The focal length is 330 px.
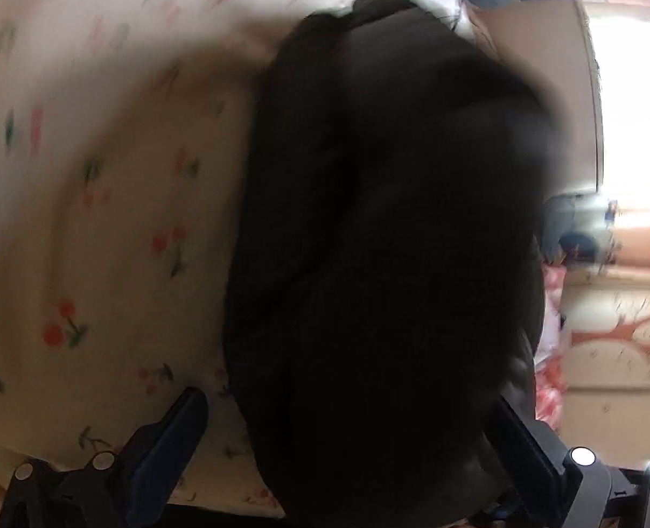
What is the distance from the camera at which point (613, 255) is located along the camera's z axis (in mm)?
1135

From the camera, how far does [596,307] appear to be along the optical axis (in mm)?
1395

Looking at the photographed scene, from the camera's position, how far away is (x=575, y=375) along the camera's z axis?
128.6 centimetres

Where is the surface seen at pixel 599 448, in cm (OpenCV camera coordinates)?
(130.4, 84.0, 98.9)

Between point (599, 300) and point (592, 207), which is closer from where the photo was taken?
point (592, 207)

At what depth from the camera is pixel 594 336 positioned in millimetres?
1325

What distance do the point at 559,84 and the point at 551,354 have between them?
100.5 centimetres

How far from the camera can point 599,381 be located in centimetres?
118.1

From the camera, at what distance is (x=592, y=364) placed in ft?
4.12

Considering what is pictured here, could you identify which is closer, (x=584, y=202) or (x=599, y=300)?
(x=584, y=202)

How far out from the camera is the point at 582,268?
139.1 centimetres

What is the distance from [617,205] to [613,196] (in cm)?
4.5

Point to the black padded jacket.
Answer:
(385,270)

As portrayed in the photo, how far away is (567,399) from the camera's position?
4.094 ft

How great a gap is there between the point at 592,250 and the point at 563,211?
0.28 meters

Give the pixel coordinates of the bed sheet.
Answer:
(46, 180)

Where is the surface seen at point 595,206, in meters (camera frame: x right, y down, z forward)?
(1.110, -0.276, 1.033)

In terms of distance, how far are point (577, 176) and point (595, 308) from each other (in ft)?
2.73

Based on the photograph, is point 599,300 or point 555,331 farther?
point 599,300
